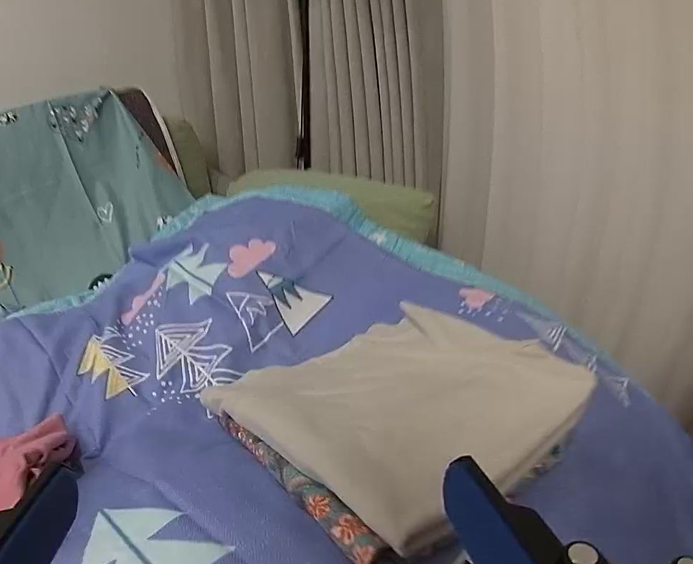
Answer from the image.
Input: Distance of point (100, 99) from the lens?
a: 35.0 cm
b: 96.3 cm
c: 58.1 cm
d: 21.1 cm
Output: b: 96.3 cm
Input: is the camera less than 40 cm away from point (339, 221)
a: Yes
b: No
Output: b: No
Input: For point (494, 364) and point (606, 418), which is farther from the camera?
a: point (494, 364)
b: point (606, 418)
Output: b: point (606, 418)
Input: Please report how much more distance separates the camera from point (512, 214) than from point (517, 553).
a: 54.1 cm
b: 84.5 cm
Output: b: 84.5 cm
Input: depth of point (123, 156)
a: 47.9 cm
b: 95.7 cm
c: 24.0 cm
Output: b: 95.7 cm
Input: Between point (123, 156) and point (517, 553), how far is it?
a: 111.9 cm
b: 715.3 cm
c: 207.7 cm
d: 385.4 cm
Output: a: 111.9 cm
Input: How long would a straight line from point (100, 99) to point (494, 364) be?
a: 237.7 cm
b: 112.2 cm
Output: b: 112.2 cm
